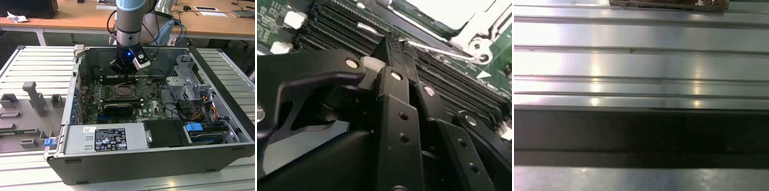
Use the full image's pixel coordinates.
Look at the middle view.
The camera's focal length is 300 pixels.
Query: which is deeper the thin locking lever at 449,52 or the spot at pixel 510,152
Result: thin locking lever at 449,52
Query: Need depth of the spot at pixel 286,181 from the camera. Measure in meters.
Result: 0.06
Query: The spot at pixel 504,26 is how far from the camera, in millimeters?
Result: 161
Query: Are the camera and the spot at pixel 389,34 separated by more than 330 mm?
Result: No.
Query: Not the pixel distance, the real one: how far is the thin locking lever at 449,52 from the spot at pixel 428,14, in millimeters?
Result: 30
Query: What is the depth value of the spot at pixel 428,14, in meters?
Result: 0.16
